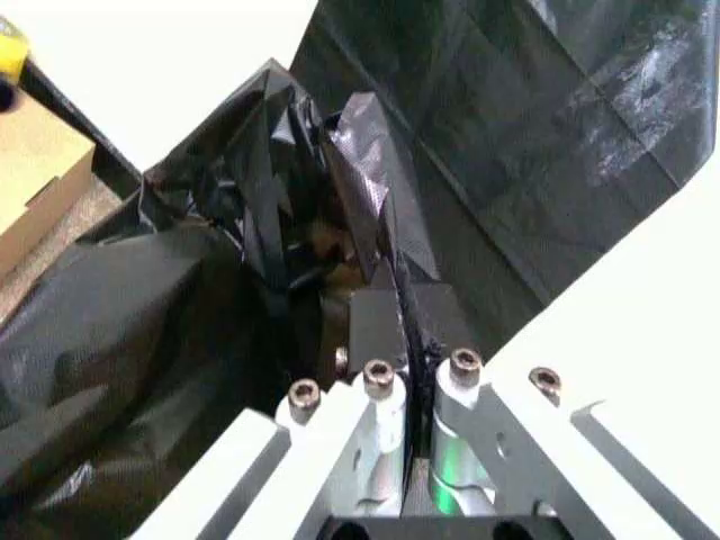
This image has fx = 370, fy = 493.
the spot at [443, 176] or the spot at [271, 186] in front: spot at [271, 186]
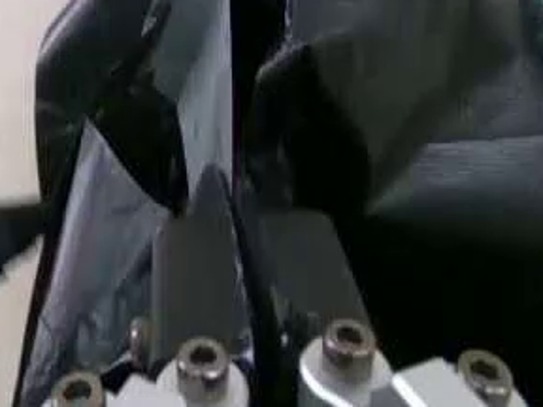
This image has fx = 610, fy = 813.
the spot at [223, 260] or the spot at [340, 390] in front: spot at [340, 390]
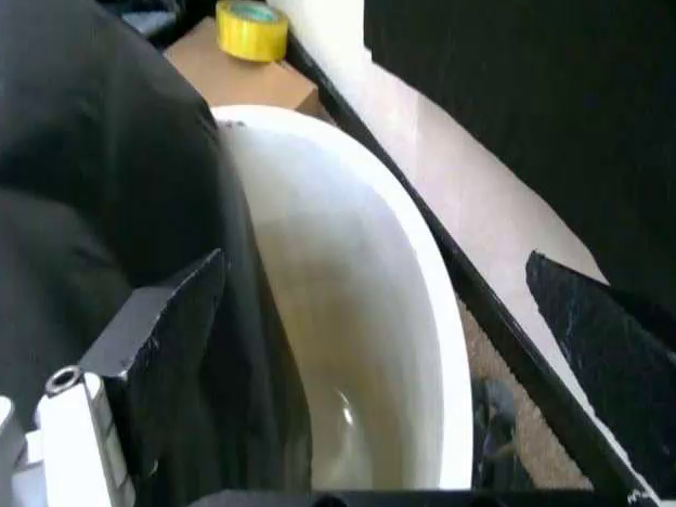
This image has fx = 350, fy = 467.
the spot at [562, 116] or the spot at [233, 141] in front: spot at [562, 116]
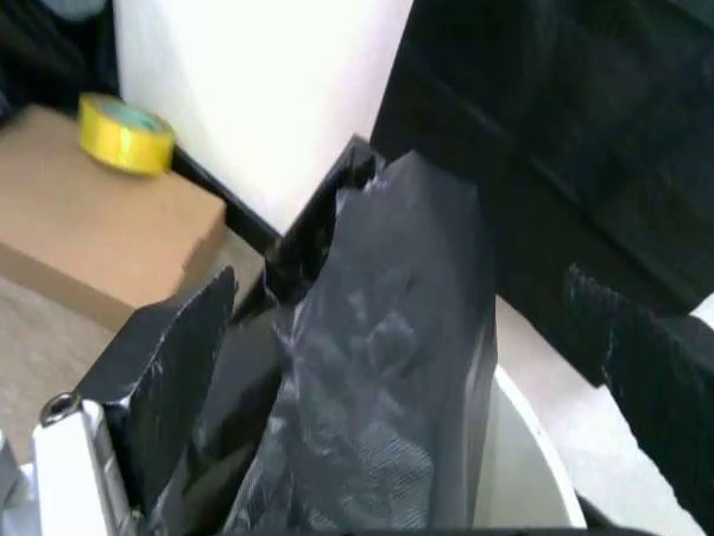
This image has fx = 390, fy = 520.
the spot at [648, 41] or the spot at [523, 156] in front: spot at [648, 41]
